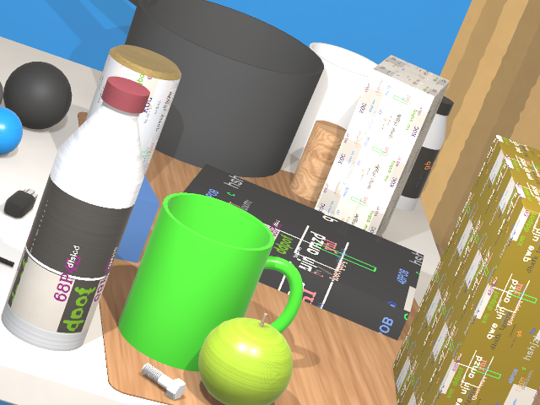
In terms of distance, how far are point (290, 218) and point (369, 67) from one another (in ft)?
1.130

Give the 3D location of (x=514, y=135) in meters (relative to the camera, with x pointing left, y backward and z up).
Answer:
(-0.652, -4.092, 0.179)

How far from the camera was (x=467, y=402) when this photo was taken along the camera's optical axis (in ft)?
3.502

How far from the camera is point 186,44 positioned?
4.811 ft

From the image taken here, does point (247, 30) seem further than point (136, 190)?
Yes

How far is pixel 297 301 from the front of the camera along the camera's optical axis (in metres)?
1.125

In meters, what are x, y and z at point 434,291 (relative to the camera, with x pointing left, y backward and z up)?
(-0.127, -1.189, -0.069)

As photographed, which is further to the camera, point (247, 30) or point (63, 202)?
point (247, 30)

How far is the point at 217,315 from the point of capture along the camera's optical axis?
3.576 feet

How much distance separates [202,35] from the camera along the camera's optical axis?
1651 millimetres

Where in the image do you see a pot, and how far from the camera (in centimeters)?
(225,91), 147.4 centimeters

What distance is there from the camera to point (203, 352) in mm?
1062

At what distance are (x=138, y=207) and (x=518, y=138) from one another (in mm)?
2970

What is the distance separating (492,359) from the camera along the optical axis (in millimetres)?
1055

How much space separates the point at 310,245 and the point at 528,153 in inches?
10.09

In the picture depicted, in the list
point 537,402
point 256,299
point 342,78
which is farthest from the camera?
point 537,402

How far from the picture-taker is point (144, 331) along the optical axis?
1.098 metres

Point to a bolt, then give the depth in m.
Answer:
(165, 381), 1.057 m

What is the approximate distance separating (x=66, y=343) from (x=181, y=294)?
88 mm
